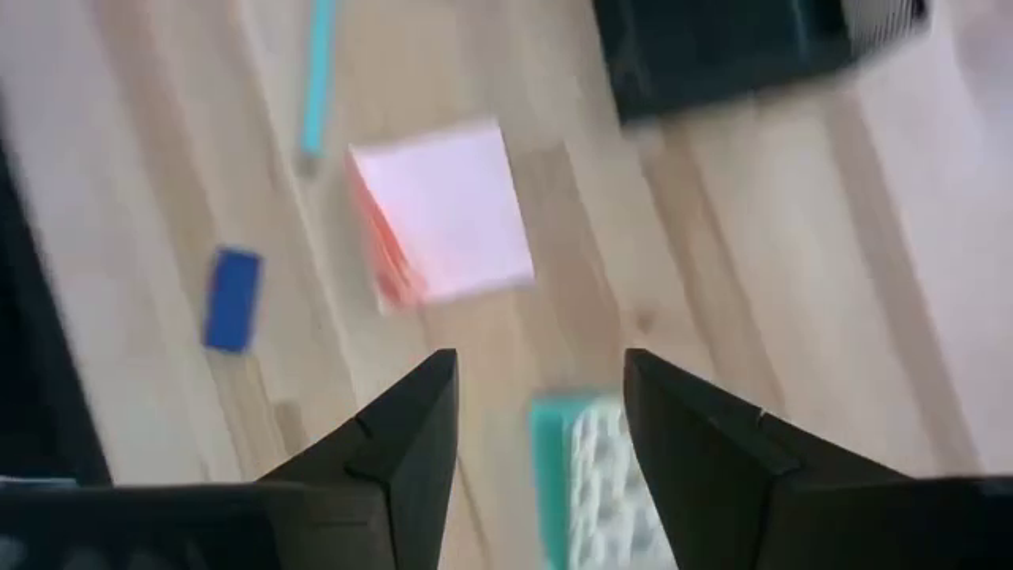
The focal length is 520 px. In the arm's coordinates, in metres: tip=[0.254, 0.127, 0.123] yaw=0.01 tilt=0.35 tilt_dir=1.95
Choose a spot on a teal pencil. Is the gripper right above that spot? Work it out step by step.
Teal pencil: at (322, 46)
Going straight down, the gripper lands at: (566, 315)
Gap right in the picture ≈ -0.118 m
Gap up in the picture ≈ 0.129 m
Picture right, in the arm's axes = (cos(yaw), sin(yaw)) = (cos(0.01), sin(0.01)) = (1.000, 0.010)
Picture up, in the arm's axes = (-sin(yaw), cos(yaw)) = (-0.010, 1.000)
Move = gap right × picture right + gap up × picture up = -0.118 × (1.000, 0.010) + 0.129 × (-0.010, 1.000) = (-0.119, 0.128) m
Target = tip + move = (0.254, 0.127) + (-0.119, 0.128) = (0.135, 0.255) m
Distance to move = √((-0.119)² + 0.128²) = 0.175 m
Lined up (within 0.02 m)? 0.175 ≥ 0.02, so no
